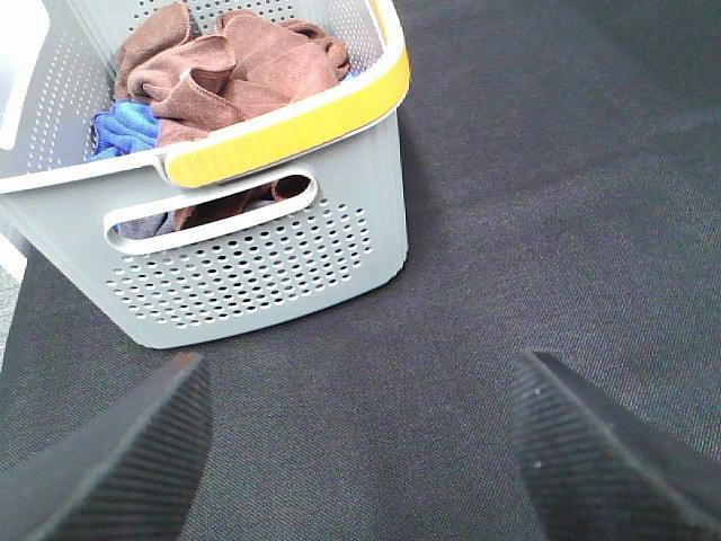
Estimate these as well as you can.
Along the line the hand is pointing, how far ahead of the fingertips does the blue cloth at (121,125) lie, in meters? 0.390 meters
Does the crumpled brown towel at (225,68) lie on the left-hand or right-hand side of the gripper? Left
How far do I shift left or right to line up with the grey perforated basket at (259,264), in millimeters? Left: 62 millimeters
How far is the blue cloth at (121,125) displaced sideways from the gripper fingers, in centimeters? Left: 19.9 centimeters
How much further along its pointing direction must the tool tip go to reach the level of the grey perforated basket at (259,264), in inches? 9.4 inches
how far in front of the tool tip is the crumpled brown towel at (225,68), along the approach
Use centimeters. 39.7 centimeters
